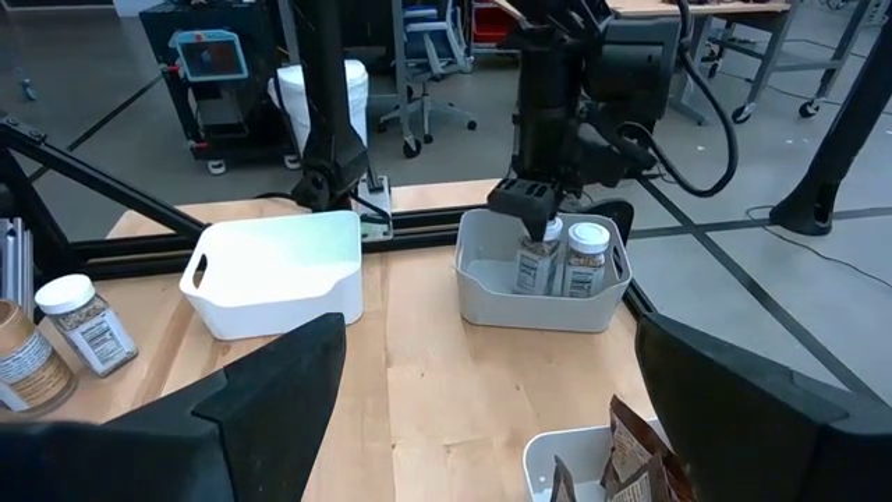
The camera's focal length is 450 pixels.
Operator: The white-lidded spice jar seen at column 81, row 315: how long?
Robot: Around 112 mm.
